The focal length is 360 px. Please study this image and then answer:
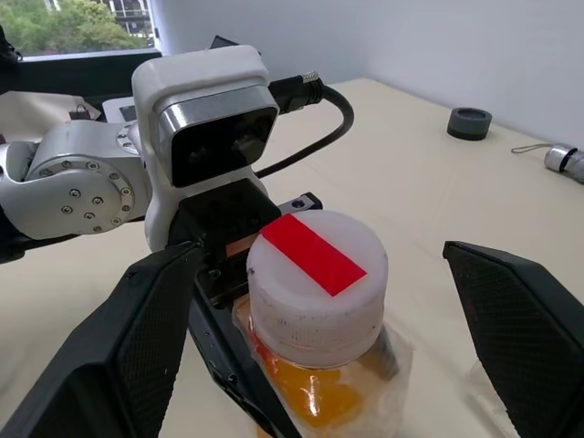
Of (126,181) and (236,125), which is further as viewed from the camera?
(126,181)

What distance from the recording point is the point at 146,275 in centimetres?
7.4

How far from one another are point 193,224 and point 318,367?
79mm

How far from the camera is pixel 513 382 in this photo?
7.2cm

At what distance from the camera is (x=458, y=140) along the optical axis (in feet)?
2.037

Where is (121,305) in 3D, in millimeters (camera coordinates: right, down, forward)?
(-31, 16, 66)

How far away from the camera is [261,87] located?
0.131 meters

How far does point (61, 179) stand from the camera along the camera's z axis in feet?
0.620

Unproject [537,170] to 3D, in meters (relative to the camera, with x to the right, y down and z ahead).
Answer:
(0.370, -0.072, 0.528)

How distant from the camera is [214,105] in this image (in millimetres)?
121

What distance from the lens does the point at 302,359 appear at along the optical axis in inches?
3.82

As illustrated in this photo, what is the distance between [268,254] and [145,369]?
0.149 ft

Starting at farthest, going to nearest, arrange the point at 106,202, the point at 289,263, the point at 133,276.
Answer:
the point at 106,202 → the point at 289,263 → the point at 133,276

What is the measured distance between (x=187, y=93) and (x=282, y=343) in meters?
0.086

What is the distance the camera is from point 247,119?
13.0 centimetres

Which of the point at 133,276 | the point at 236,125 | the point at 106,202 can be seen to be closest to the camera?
the point at 133,276

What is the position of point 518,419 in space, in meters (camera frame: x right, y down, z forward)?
(0.046, 0.040, 0.071)

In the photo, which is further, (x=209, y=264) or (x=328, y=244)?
(x=209, y=264)

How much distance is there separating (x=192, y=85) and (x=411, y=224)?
1.154 ft

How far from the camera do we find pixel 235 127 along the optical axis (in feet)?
0.429

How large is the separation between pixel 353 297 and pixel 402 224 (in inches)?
13.81
